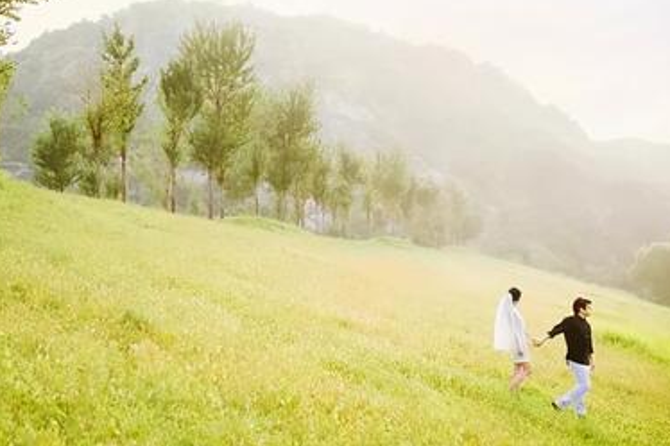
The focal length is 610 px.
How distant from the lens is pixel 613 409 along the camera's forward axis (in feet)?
68.8

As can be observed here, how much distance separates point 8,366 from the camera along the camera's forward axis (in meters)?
9.52

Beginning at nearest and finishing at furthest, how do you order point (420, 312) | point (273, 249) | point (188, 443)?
point (188, 443), point (420, 312), point (273, 249)

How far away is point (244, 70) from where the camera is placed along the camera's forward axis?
5917 centimetres

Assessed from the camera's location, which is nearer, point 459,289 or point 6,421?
point 6,421

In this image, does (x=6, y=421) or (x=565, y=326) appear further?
(x=565, y=326)

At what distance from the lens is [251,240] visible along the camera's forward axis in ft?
144

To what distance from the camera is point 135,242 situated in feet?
92.1

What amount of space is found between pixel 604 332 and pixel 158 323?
30.0m

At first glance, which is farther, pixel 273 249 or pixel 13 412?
pixel 273 249

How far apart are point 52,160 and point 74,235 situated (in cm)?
5585

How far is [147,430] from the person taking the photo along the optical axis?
9.70 m

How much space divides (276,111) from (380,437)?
6667 centimetres

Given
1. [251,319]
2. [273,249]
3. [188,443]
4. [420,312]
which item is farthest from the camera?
[273,249]

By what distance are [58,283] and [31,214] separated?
1270cm

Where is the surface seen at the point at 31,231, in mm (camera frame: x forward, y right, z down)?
(22575, -11740, 360)

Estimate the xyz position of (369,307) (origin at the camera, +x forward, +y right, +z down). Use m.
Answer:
(28.55, 1.51, 3.80)

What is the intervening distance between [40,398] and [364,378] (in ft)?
28.8

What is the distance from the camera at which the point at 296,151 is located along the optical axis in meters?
76.0

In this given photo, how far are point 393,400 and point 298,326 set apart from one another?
549 centimetres

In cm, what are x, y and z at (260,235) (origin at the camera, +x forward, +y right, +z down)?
(5126, -640, 101)

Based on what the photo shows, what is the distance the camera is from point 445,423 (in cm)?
1460

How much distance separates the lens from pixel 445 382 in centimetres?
1826
